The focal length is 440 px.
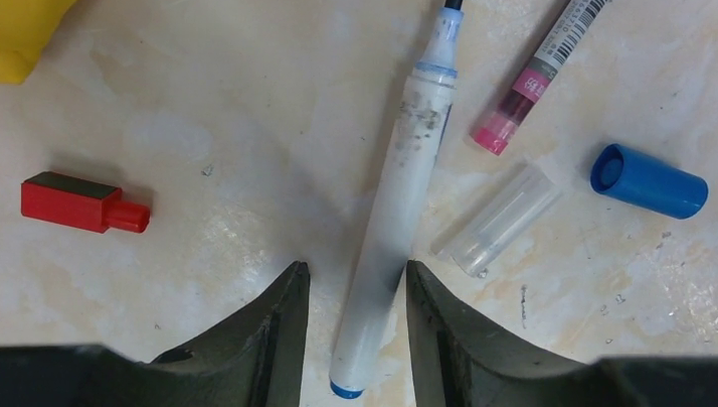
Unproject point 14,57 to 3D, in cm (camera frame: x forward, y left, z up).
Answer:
(10.7, 8.5, 3.6)

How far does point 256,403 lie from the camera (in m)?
0.069

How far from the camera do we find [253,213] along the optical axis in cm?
14.5

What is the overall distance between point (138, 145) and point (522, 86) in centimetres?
11.8

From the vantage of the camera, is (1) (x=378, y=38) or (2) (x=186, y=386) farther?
(1) (x=378, y=38)

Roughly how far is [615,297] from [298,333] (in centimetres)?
12.3

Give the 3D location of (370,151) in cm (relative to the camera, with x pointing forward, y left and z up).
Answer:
(13.9, -0.4, 1.6)

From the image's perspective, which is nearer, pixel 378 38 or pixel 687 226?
pixel 378 38

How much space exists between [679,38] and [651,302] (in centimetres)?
9.4

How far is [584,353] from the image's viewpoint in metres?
0.169

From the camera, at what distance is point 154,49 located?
12.7 cm

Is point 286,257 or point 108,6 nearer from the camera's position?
point 108,6

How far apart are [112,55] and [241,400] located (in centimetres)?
11.2

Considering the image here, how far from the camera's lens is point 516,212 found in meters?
0.148

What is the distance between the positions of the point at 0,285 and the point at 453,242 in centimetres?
16.0

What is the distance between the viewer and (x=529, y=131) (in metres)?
0.139

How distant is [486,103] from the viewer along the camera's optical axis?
0.135 meters

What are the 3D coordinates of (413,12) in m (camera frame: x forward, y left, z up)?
(0.126, -0.016, 0.055)

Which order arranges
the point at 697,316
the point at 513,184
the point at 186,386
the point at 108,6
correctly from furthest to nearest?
the point at 697,316
the point at 513,184
the point at 108,6
the point at 186,386

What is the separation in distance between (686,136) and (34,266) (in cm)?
22.4

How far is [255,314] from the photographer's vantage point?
9.8 cm

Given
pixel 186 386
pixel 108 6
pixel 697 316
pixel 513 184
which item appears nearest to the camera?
pixel 186 386

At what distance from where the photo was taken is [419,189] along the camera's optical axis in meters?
0.135
